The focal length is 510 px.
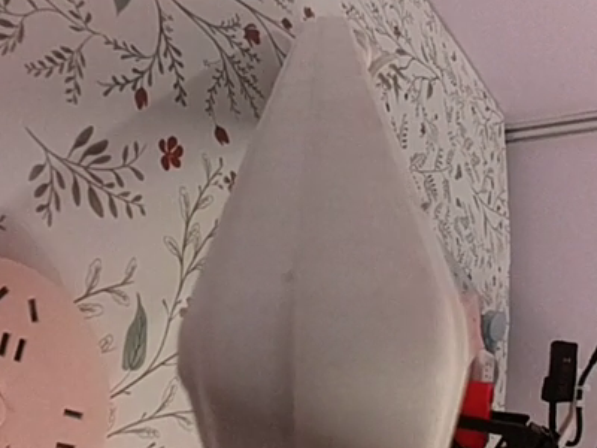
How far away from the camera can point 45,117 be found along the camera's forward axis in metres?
0.191

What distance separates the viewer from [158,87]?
0.242 metres

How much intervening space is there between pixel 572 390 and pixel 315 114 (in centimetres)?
38.2

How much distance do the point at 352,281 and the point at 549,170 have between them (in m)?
0.938

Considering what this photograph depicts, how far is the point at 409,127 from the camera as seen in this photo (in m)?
0.494

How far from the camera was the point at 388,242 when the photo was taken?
6.1cm

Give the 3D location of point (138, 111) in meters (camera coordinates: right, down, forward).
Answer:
(-0.077, -0.053, 0.231)

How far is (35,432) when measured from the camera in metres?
0.150

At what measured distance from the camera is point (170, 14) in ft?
0.815

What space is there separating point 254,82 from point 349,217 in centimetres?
25.4

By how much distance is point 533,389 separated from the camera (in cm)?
78.7

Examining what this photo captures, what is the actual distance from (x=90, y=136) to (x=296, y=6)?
20.0 centimetres

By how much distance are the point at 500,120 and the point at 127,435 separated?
0.819 metres

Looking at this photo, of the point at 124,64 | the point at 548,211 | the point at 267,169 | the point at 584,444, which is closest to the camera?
the point at 267,169

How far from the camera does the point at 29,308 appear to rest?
154mm

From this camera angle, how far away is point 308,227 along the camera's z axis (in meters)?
0.064

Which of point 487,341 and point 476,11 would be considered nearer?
point 487,341

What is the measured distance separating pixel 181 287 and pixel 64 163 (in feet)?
0.278

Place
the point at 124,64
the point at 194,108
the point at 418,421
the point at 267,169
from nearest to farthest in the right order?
the point at 418,421
the point at 267,169
the point at 124,64
the point at 194,108

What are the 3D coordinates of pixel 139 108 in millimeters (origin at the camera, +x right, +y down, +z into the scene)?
(-76, -54, 232)

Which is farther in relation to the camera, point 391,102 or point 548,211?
point 548,211

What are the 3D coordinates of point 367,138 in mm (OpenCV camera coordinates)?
(12, -15, 88)

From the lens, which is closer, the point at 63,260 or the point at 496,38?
the point at 63,260
